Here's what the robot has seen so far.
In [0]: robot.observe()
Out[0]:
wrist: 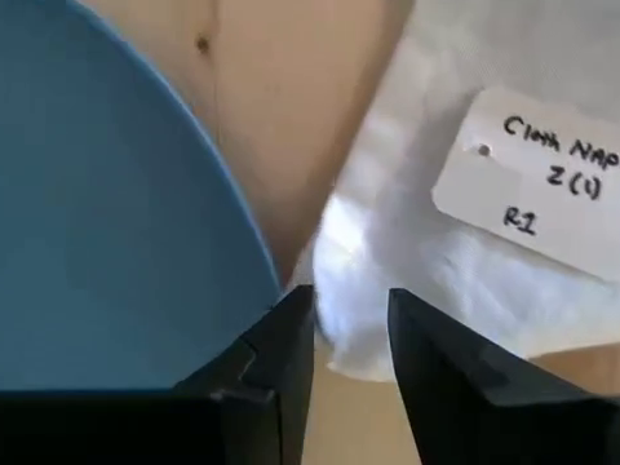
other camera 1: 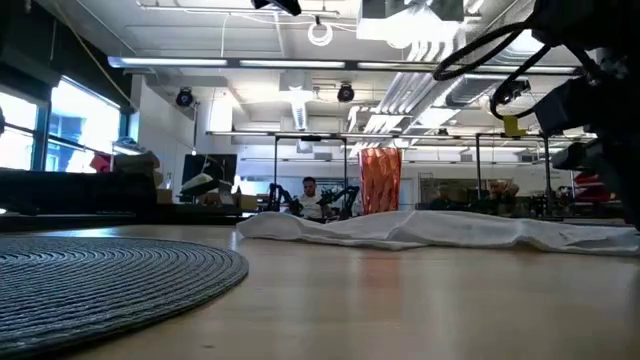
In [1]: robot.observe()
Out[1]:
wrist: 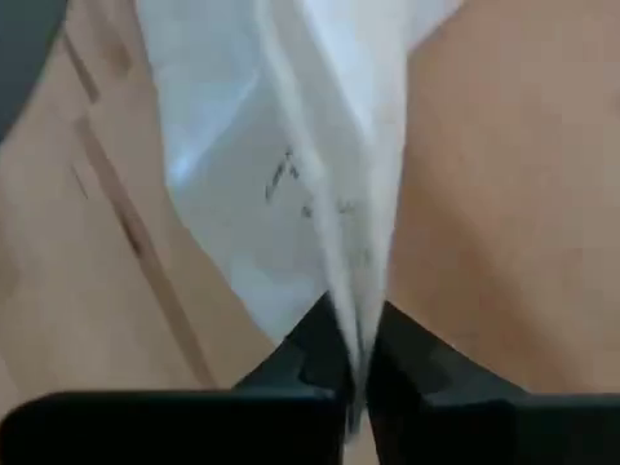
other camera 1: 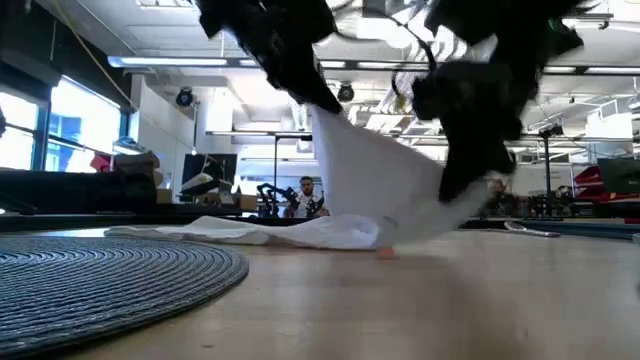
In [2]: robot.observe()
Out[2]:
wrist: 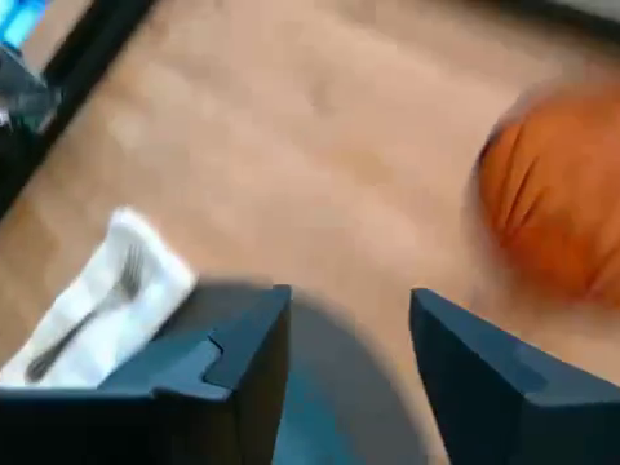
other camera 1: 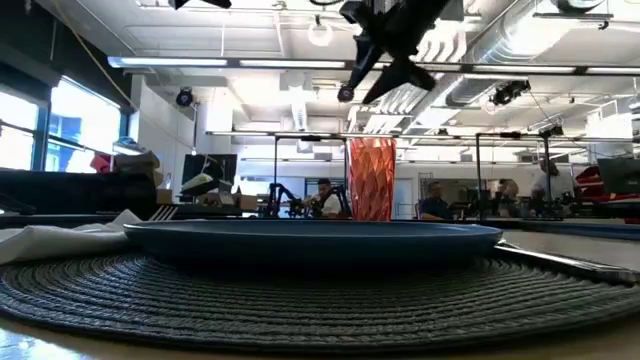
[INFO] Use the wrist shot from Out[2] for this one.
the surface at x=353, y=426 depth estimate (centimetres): 30.4
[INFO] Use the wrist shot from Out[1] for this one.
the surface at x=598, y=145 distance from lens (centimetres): 13.2
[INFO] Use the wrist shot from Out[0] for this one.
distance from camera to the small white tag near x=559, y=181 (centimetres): 11.5
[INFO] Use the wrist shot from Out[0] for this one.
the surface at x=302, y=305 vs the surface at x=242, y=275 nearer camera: surface at x=302, y=305
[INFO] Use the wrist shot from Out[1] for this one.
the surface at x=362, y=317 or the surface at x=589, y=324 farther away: surface at x=589, y=324
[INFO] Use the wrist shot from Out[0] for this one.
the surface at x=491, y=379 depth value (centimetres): 6.1
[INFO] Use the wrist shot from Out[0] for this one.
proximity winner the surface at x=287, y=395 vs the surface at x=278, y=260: surface at x=287, y=395
